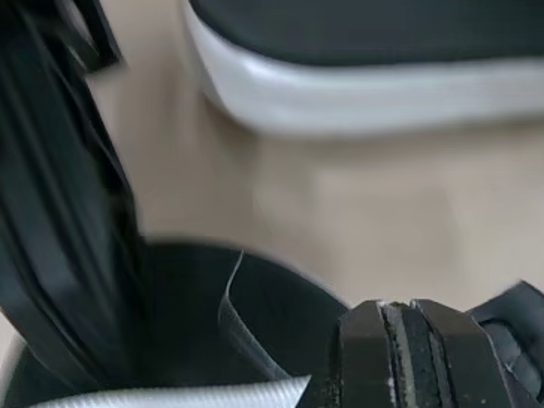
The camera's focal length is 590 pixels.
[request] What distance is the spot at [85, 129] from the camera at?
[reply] Roughly 4.8 in
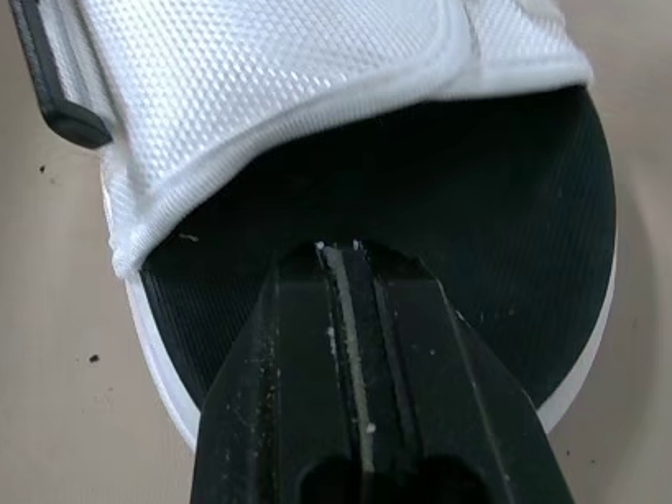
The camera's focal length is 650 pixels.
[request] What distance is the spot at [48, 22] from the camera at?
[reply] Roughly 3.5 in
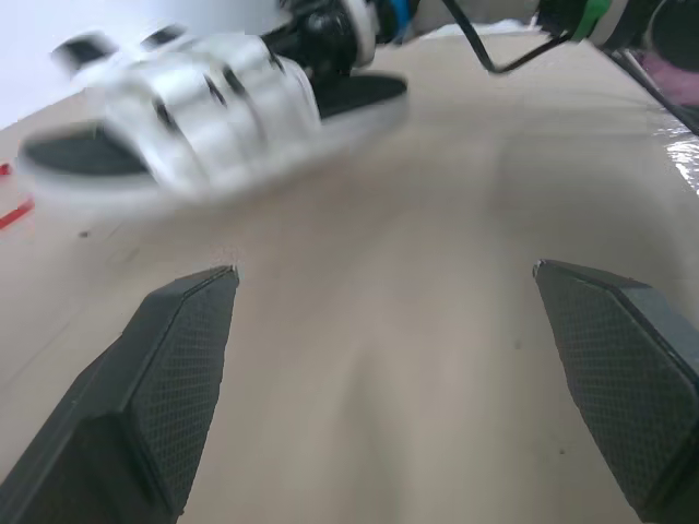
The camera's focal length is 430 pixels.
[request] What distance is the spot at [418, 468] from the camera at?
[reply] Roughly 5.6 in
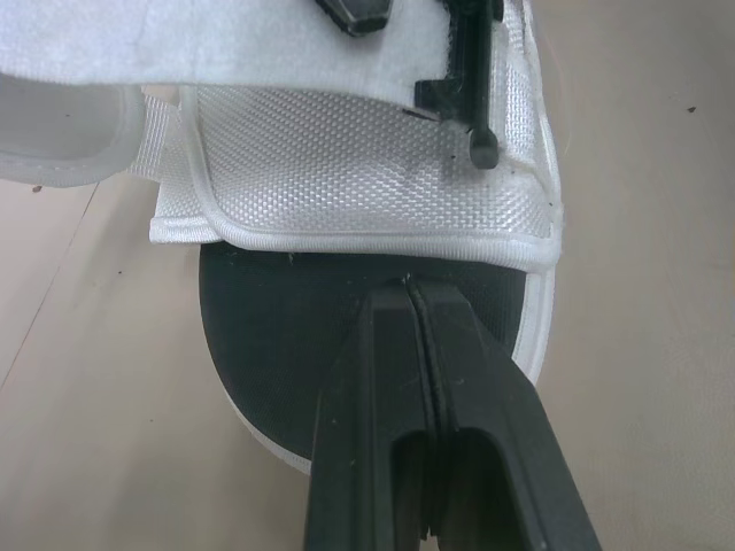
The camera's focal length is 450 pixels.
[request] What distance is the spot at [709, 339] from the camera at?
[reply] Roughly 4.6 in
